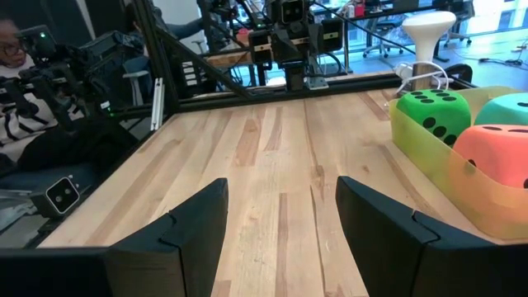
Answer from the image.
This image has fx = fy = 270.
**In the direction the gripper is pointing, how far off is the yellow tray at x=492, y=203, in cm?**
11.6

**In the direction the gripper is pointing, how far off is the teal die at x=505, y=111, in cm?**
22.5

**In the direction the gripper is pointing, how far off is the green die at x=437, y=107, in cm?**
26.3

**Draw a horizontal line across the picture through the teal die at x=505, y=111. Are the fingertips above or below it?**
below

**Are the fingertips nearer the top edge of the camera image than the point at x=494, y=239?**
yes

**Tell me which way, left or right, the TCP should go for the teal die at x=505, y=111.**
right

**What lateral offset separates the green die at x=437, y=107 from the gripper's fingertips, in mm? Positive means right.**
225

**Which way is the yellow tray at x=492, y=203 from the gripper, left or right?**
right

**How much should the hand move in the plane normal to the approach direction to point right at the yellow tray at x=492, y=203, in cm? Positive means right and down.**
[20.0, 7.8]

